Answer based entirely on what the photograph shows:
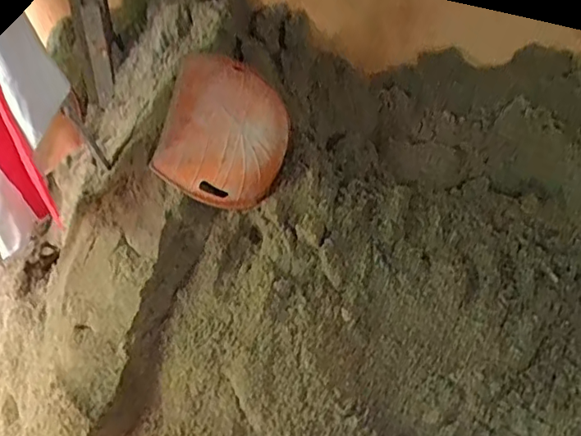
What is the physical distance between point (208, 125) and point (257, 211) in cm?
27.5

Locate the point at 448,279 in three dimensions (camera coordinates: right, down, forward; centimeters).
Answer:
(44.0, 17.0, 155.2)

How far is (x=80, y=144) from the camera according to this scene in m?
1.64

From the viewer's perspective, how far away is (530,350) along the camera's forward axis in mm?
1502

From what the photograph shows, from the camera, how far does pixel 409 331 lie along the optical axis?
151.2 centimetres

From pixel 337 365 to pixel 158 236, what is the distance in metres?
0.59

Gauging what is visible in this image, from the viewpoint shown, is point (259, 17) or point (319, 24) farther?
point (319, 24)

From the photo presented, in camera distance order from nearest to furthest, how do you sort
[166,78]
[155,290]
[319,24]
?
[155,290]
[166,78]
[319,24]

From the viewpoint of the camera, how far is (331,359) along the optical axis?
1461 millimetres

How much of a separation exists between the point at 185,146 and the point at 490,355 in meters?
1.00

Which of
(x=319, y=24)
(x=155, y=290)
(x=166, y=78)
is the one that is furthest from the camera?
(x=319, y=24)

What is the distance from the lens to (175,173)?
1.53m

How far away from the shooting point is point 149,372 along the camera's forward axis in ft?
4.82

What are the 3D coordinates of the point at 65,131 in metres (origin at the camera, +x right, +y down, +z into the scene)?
(-0.677, -0.260, 1.675)

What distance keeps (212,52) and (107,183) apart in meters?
0.49

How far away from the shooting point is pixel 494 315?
1.53 m

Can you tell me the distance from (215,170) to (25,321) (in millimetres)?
704

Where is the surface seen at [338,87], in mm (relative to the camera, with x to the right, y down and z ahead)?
(165, -450, 1916)

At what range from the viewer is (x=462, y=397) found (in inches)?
57.22

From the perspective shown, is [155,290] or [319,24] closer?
[155,290]

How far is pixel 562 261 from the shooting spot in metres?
1.62

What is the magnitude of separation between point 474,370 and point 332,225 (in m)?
0.54

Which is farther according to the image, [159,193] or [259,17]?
[259,17]
